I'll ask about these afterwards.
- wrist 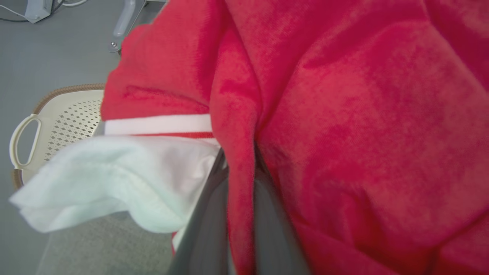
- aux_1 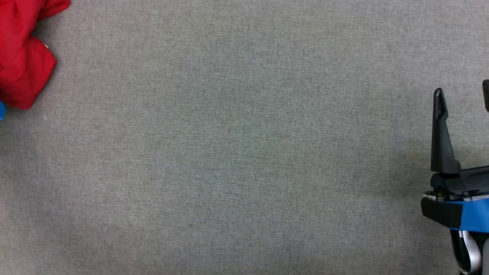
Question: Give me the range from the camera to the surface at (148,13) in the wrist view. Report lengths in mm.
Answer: 589 mm

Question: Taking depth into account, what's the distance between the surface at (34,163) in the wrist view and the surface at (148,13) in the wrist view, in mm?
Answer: 517 mm

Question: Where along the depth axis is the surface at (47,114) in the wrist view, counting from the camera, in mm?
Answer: 429 mm

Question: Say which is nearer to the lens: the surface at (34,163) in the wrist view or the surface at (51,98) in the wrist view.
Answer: the surface at (34,163) in the wrist view

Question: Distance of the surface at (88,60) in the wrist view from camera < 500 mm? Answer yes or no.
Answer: no

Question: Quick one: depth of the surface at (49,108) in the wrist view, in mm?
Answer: 435 mm

